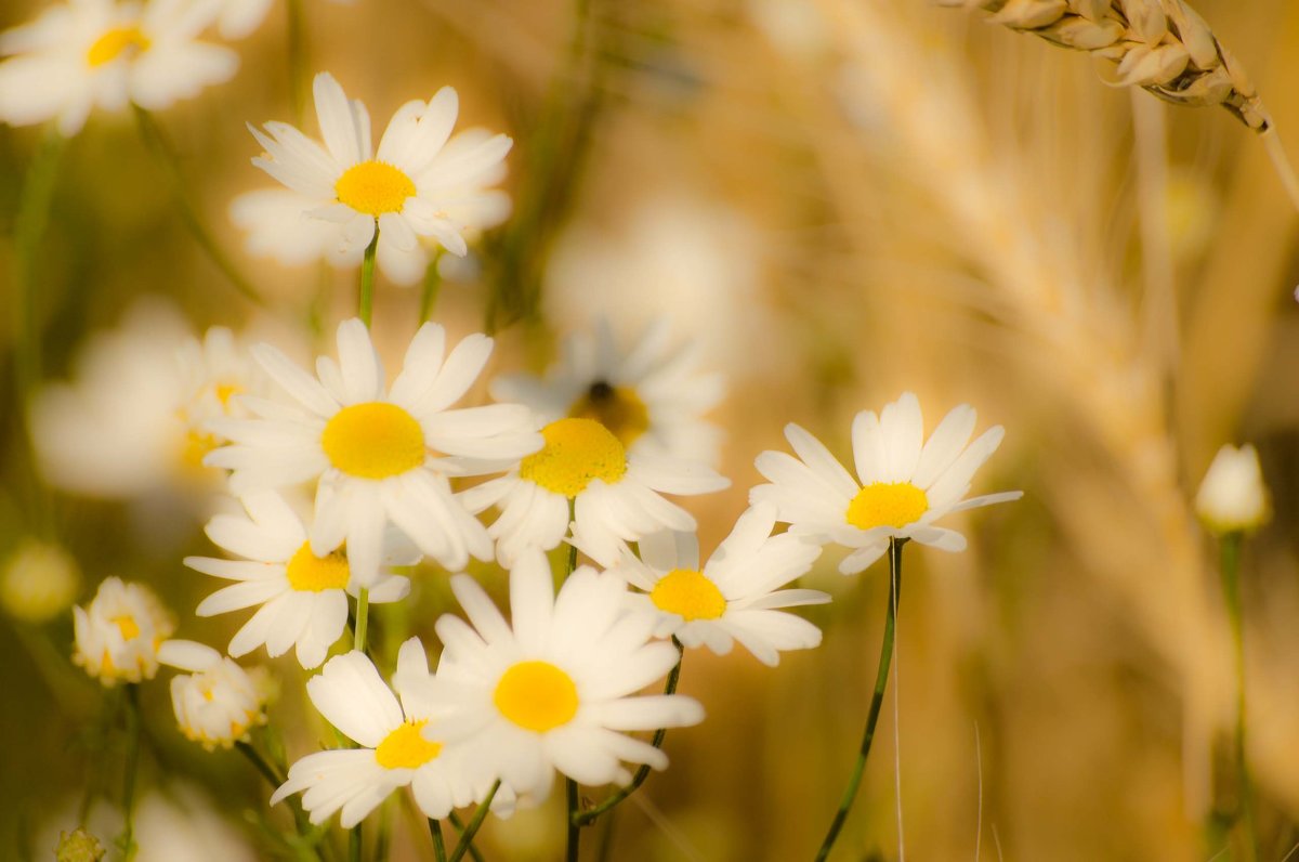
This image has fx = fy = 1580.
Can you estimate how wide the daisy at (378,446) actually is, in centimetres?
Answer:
about 2.3 cm
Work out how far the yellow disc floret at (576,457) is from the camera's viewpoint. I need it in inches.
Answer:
about 4.9 in
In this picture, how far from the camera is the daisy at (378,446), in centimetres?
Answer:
about 11.1 cm
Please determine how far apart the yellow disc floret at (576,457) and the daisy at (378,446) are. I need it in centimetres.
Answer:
about 1.9 cm
